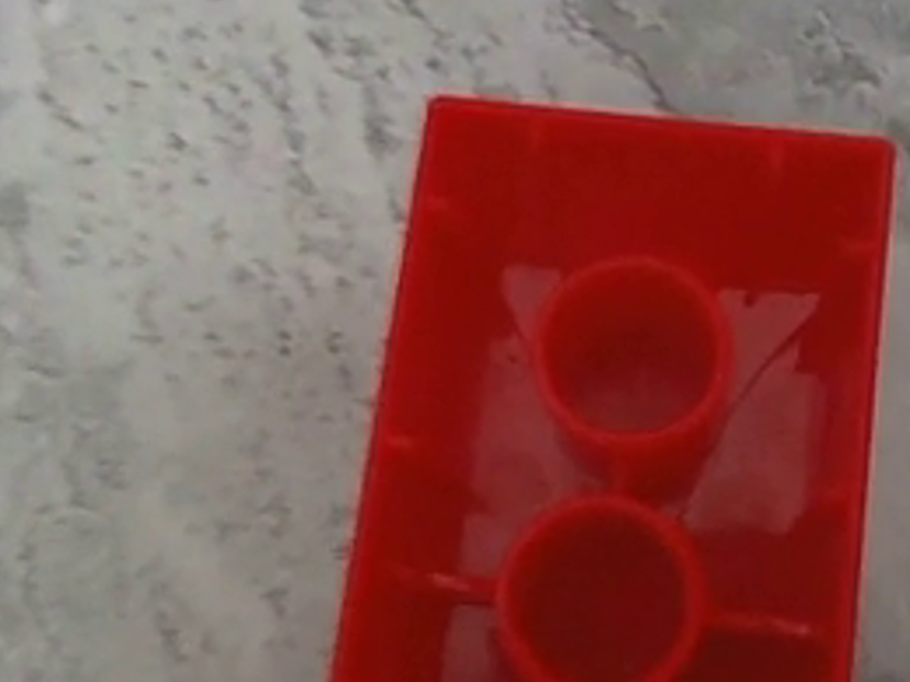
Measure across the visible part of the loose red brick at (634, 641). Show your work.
True size ≈ 3.1 cm
Edges: (346, 615), (851, 661)
Size in the image = √((851 - 346)² + (661 - 615)²) = 507 px
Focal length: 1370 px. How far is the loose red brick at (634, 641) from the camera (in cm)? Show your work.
Distance from the camera = focal length × true size / size in the image = 1370 × 3.1 / 507 = 8.4 cm
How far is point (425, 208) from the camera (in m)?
0.091
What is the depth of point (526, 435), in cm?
9.7
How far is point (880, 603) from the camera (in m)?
0.104
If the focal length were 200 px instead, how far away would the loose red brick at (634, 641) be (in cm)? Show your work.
Distance from the camera = focal length × true size / size in the image = 200 × 3.1 / 507 = 1.2 cm
